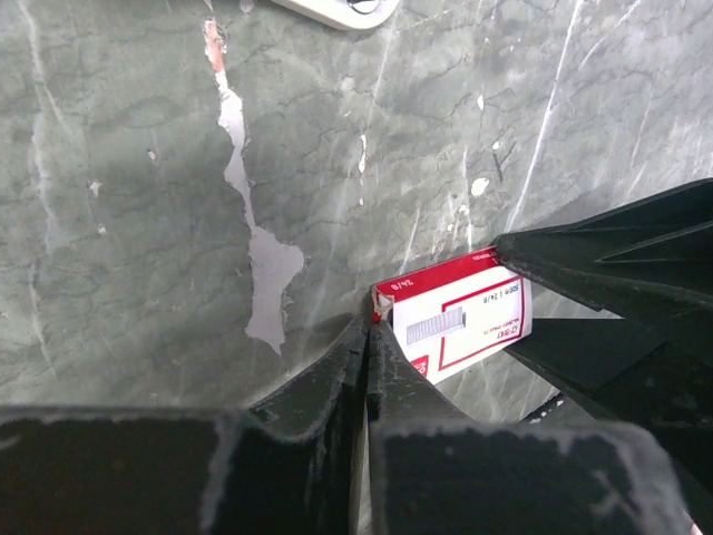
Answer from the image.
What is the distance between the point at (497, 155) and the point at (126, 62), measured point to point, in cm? The estimated distance from the point at (126, 62) to the point at (497, 155) is 11.9 cm.
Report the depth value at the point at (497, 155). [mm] The point at (497, 155) appears at a camera distance of 169 mm.
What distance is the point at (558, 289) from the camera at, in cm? Relative to the camera, the point at (558, 289) sits at a depth of 15.4 cm.
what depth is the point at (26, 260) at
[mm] The camera sees the point at (26, 260) at a depth of 102 mm.
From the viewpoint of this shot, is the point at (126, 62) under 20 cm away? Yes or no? yes
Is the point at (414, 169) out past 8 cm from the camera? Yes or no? yes
